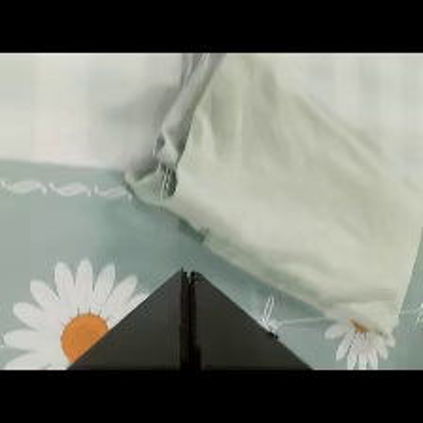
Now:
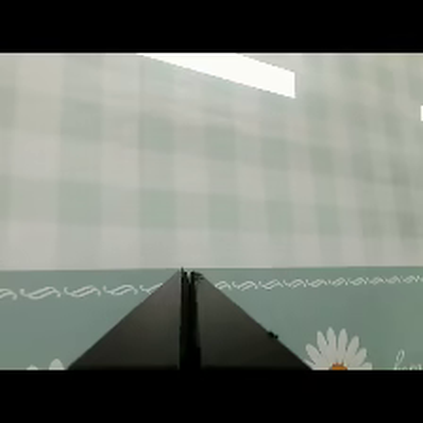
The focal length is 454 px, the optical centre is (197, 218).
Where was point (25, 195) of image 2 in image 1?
[55, 87]
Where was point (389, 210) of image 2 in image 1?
out of view
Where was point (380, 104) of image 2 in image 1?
out of view
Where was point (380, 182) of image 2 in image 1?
out of view
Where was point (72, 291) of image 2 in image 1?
[102, 193]
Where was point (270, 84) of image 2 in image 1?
out of view
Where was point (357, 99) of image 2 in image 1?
out of view
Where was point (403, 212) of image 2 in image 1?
out of view
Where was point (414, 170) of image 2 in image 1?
out of view
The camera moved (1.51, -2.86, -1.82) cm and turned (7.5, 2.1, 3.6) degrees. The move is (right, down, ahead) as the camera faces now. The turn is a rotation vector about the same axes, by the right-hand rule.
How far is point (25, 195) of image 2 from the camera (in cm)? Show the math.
In image 1: (55, 87)
Lens distortion: small
Without the rotation = (55, 87) rotated by (-7.5, -2.1, -3.6) degrees = (35, 158)
Shift in y = 158 - 195 = -37 px
Pixels from centre = 158 - 218 = -60 px
Depth = (focal length * move down - pixels from centre * move ahead) / shift = (454 * (-2.86) - (-60) * (-1.82)) / (-37) = (-1298.44 - 109.2) / (-37) = -1407.64 / (-37) = 38.0 cm
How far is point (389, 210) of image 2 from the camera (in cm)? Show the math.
In image 1: out of view, so can't triangulate
Depth: about 62.5 cm
